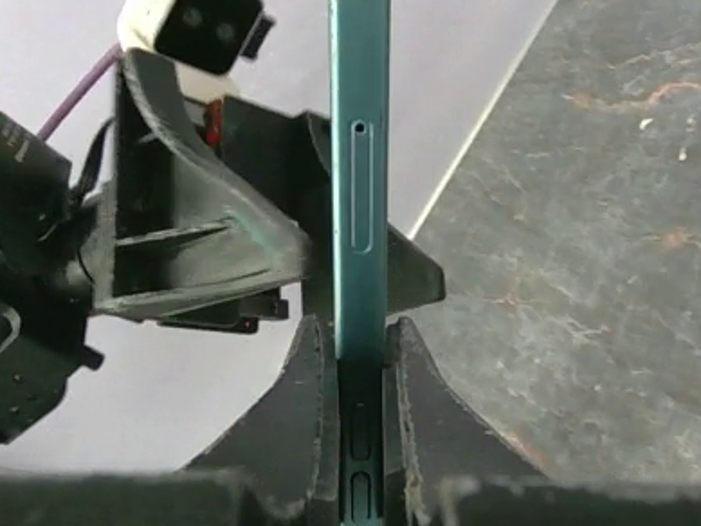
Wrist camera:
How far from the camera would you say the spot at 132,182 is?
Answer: about 0.284 metres
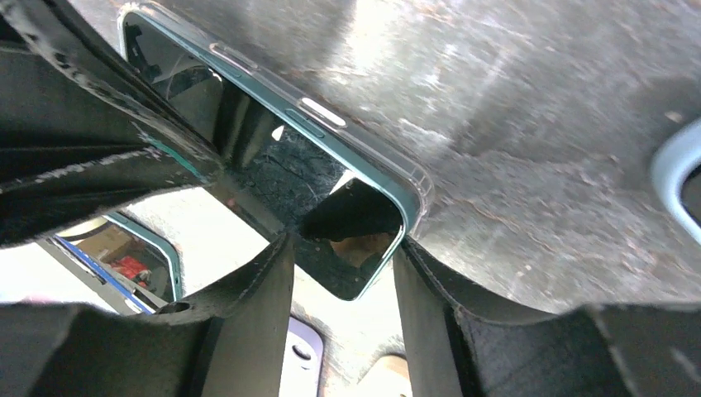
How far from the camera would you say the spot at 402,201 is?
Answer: about 0.125 metres
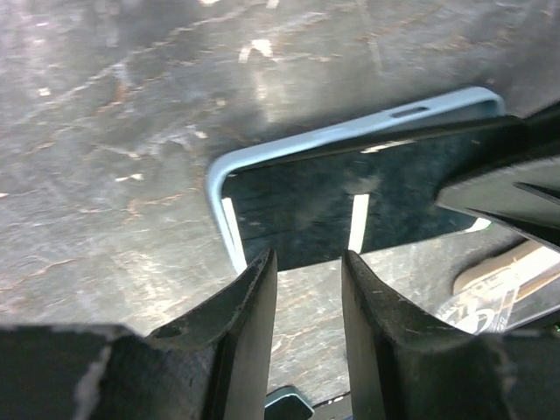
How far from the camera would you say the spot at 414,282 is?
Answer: about 0.280 metres
